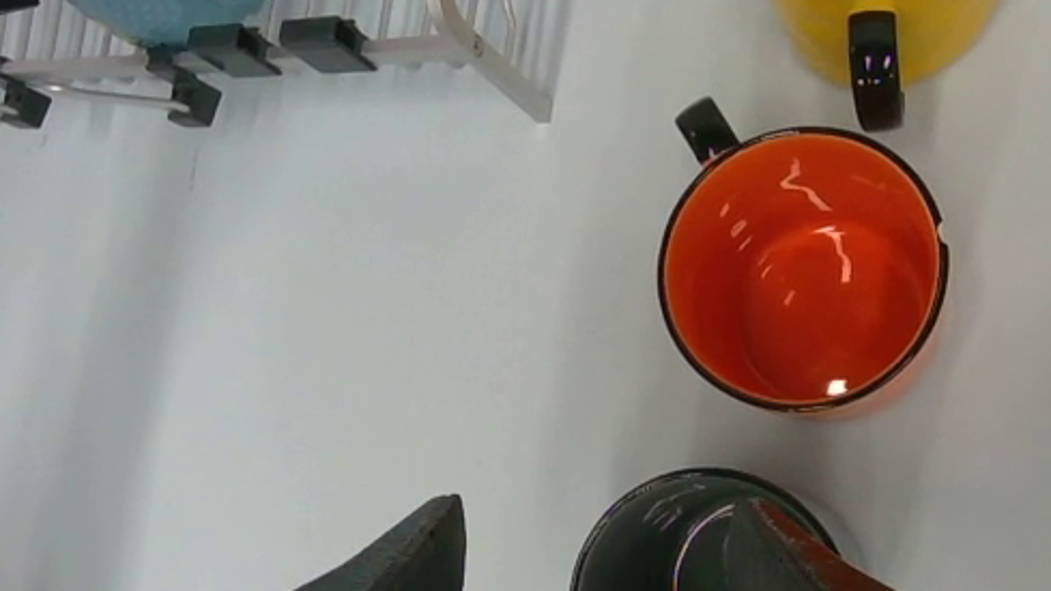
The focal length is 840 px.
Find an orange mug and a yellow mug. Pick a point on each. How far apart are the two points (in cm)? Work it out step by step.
Orange mug: at (804, 263), depth ≈ 31.9 cm
Yellow mug: at (933, 1), depth ≈ 26.3 cm
Offset in the image plane ≈ 7.8 cm
Depth offset = 31.9 - 26.3 = 5.6 cm
Distance = sqrt(offset in the image plane^2 + depth offset^2) = sqrt(7.8^2 + 5.6^2) = 9.6 cm
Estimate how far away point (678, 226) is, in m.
0.261
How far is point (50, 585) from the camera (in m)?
0.494
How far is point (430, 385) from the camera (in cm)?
40.2
